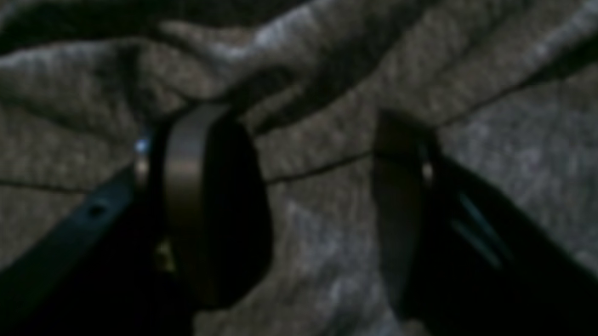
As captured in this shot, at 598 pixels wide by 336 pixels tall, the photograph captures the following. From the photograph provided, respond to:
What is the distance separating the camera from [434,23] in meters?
0.112

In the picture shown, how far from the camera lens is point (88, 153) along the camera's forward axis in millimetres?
117

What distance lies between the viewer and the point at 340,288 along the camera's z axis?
10.5 cm

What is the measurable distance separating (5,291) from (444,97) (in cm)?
9.7

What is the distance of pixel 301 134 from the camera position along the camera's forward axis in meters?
0.117

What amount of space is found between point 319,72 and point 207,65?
28 mm

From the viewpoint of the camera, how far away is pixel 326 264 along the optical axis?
0.350 feet

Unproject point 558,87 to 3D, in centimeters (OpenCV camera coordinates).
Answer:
(6.3, -2.0, 11.4)

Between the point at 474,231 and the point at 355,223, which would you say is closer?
the point at 474,231

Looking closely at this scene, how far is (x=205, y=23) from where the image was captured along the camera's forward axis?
0.120 meters

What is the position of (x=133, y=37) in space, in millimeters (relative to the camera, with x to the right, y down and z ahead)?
(-43, -34, 122)

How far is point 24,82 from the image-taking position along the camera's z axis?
115 millimetres

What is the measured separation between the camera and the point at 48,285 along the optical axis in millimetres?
62

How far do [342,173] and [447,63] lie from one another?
0.120 ft

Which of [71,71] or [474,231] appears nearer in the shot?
[474,231]

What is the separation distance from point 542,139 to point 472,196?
38mm

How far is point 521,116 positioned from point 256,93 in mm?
64

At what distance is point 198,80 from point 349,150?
4.2 centimetres

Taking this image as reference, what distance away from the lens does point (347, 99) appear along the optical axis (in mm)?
117

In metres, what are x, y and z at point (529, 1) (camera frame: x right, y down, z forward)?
(0.056, -0.040, 0.113)
